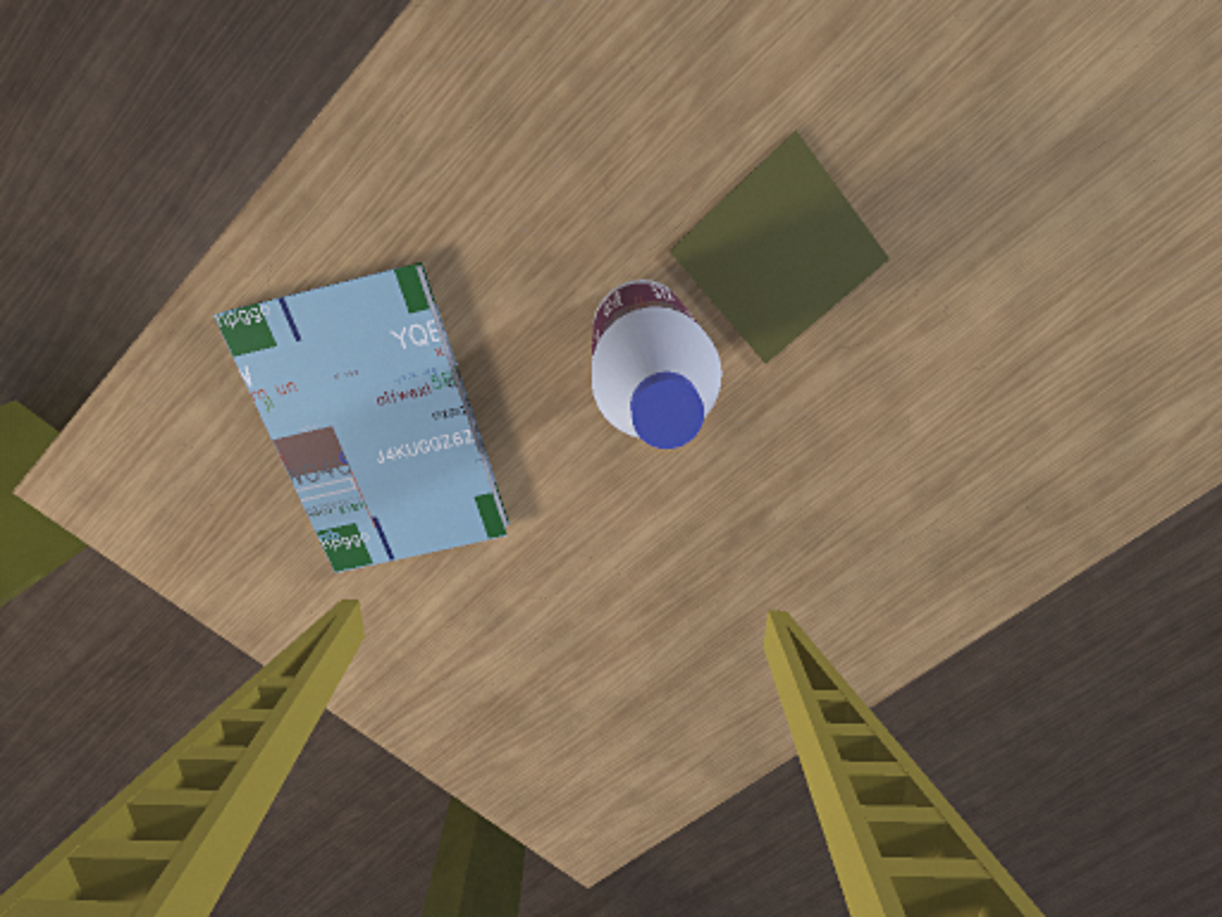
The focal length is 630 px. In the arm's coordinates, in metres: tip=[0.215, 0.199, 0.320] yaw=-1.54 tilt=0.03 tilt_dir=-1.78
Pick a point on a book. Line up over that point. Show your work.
Book: pixel (368, 416)
Going straight down, the gripper lands at: (584, 355)
Error right in the image ≈ -0.146 m
Error up in the image ≈ -0.042 m
Image right, in the arm's axes = (cos(yaw), sin(yaw)) = (cos(-1.54), sin(-1.54)) = (0.031, -1.000)
Image up, in the arm's axes = (-sin(yaw), cos(yaw)) = (1.000, 0.031)
Move = error right * image right + error up * image up = -0.146 * (0.031, -1.000) + (-0.042) * (1.000, 0.031) = (-0.047, 0.145) m
Target = tip + move = (0.215, 0.199) + (-0.047, 0.145) = (0.168, 0.344) m
Length of the move = sqrt((-0.047)^2 + 0.145^2) = 0.152 m
Lined up before the move (within 0.02 m)? 0.152 >= 0.02, so no
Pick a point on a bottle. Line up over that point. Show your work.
Bottle: pixel (652, 354)
Going straight down, the gripper lands at: (584, 355)
Error right in the image ≈ 0.032 m
Error up in the image ≈ 0.037 m
Image right, in the arm's axes = (cos(yaw), sin(yaw)) = (cos(-1.54), sin(-1.54)) = (0.031, -1.000)
Image up, in the arm's axes = (-sin(yaw), cos(yaw)) = (1.000, 0.031)
Move = error right * image right + error up * image up = 0.032 * (0.031, -1.000) + 0.037 * (1.000, 0.031) = (0.038, -0.031) m
Target = tip + move = (0.215, 0.199) + (0.038, -0.031) = (0.253, 0.168) m
Length of the move = sqrt(0.038^2 + (-0.031)^2) = 0.049 m
Lined up before the move (within 0.02 m)? 0.049 >= 0.02, so no
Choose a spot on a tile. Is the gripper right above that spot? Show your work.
Tile: pixel (779, 249)
Going straight down, the gripper lands at: (584, 355)
Error right in the image ≈ 0.124 m
Error up in the image ≈ 0.072 m
Image right, in the arm's axes = (cos(yaw), sin(yaw)) = (cos(-1.54), sin(-1.54)) = (0.031, -1.000)
Image up, in the arm's axes = (-sin(yaw), cos(yaw)) = (1.000, 0.031)
Move = error right * image right + error up * image up = 0.124 * (0.031, -1.000) + 0.072 * (1.000, 0.031) = (0.076, -0.122) m
Target = tip + move = (0.215, 0.199) + (0.076, -0.122) = (0.291, 0.077) m
Length of the move = sqrt(0.076^2 + (-0.122)^2) = 0.144 m
Lined up (within 0.02 m)? 0.144 >= 0.02, so no
